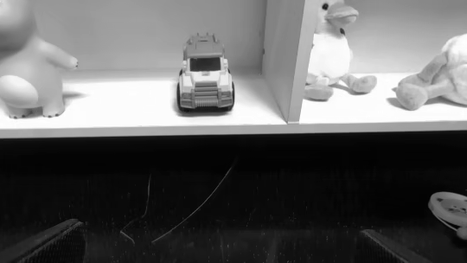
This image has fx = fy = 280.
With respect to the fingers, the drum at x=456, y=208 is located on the right.
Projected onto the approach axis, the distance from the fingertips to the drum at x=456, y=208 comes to 17.9 centimeters.
